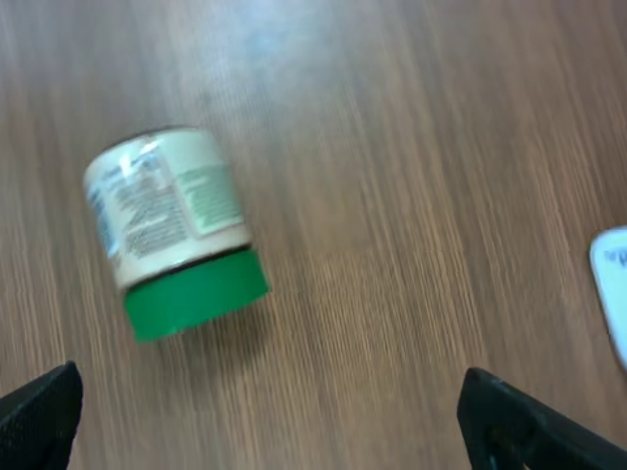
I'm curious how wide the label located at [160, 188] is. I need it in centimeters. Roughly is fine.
6 cm.
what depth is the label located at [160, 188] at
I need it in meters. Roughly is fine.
0.17 m.
